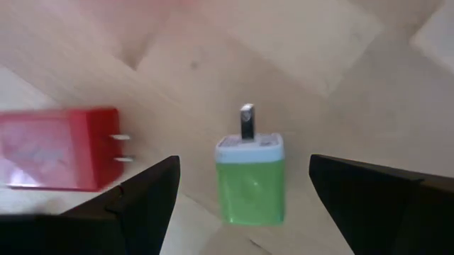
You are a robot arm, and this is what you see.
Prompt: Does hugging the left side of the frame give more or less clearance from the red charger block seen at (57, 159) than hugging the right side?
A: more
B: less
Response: B

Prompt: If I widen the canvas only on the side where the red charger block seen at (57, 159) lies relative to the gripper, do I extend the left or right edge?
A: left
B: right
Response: A

